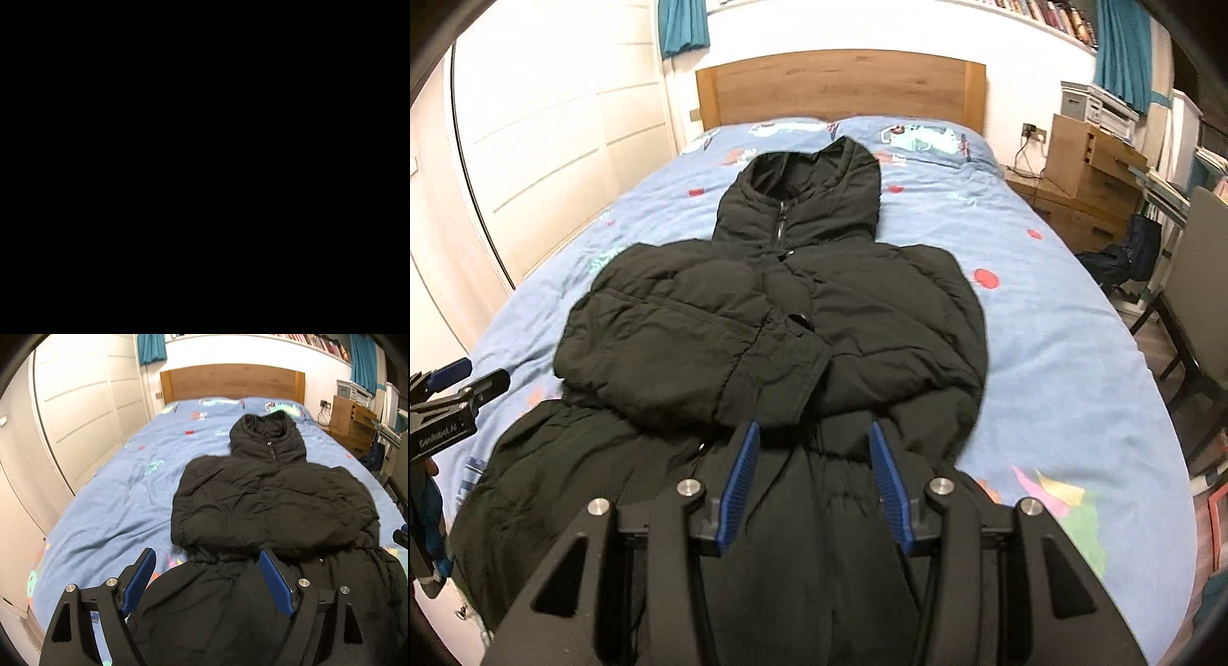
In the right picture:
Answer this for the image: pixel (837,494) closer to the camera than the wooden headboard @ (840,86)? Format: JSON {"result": true}
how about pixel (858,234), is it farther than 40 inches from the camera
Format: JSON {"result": false}
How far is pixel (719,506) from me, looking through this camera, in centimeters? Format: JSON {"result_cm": 7}
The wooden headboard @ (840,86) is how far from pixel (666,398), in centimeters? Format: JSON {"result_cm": 170}
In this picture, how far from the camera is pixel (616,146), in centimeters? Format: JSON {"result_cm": 111}
